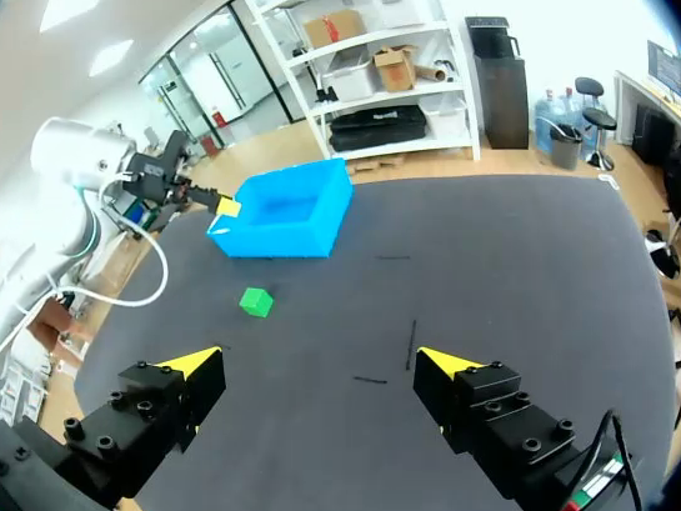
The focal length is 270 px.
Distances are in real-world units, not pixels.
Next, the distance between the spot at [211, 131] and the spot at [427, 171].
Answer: approx. 370.6 centimetres
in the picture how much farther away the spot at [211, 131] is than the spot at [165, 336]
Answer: approx. 329.8 centimetres
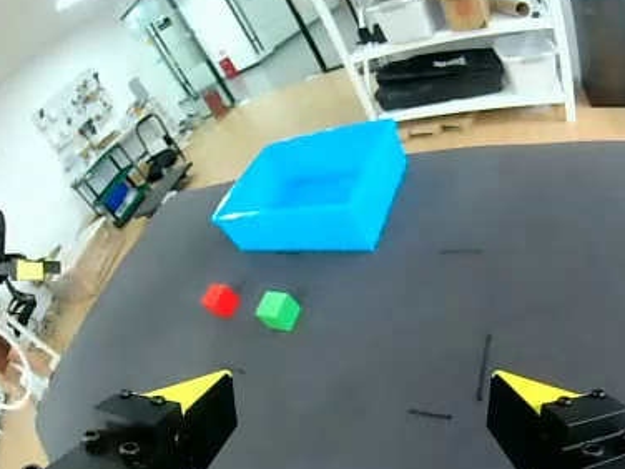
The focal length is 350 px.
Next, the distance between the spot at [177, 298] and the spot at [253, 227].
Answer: approx. 19.4 centimetres
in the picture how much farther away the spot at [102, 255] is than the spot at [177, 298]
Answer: approx. 259.8 centimetres
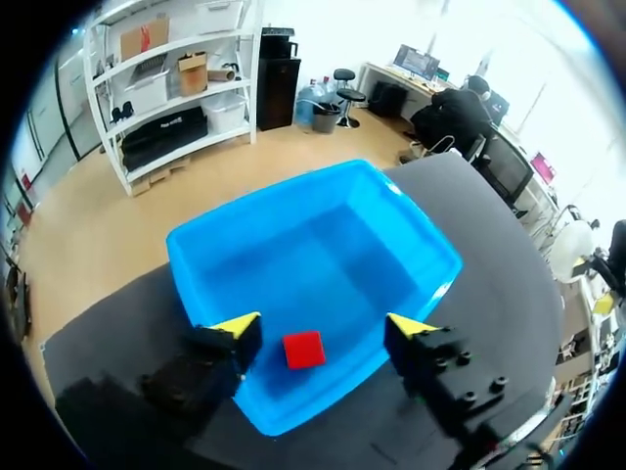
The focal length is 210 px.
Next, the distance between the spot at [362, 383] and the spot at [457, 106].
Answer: approx. 181.8 centimetres
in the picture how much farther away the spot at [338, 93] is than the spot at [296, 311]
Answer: approx. 146.9 centimetres
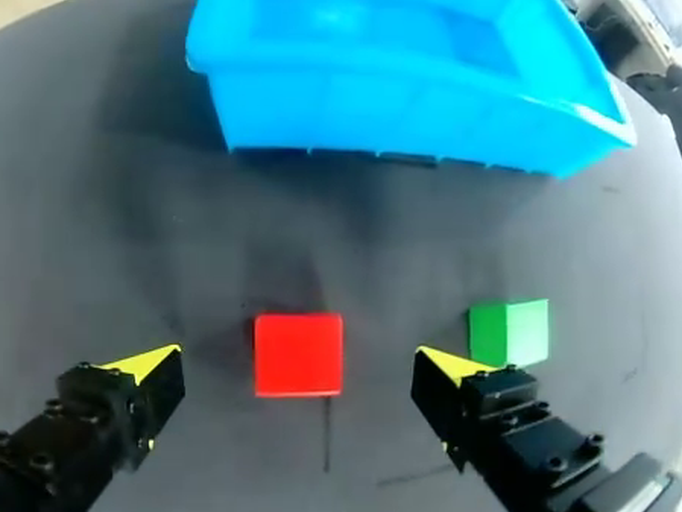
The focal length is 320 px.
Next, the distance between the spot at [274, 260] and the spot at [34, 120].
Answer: approx. 18.4 centimetres
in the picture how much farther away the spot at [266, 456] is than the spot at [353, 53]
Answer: approx. 3.7 centimetres
